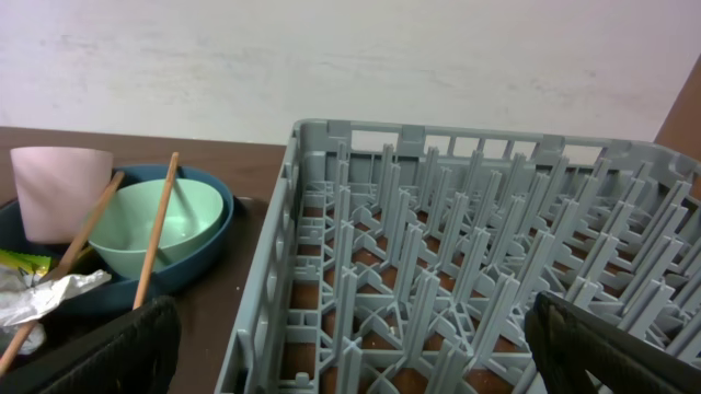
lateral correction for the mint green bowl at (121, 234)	Left.
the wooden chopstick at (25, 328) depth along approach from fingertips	8.5 cm.
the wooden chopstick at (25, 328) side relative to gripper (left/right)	Left.
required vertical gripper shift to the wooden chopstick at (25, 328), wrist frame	Down: 8.9 cm.
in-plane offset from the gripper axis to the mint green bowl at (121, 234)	Left: 22.4 cm, then down: 10.8 cm.
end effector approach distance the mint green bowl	22.7 cm.
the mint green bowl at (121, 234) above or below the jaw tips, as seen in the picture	Above.
